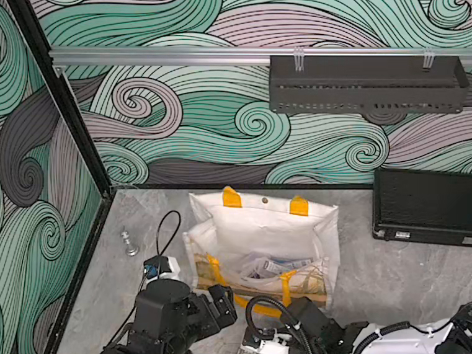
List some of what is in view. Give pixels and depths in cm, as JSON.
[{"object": "small silver bolt", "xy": [131, 252], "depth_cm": 108.5}]
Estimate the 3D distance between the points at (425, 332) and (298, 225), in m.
0.43
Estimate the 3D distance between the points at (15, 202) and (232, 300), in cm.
50.3
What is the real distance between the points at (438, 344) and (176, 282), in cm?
35.0
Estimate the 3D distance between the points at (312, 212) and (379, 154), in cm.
39.5
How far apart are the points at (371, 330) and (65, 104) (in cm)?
87.3
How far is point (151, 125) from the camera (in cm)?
113.3
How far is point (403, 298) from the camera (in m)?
1.02
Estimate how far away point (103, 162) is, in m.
1.22
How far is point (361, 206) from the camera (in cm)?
120.4
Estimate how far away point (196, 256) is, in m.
0.93
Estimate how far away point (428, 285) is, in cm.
103.7
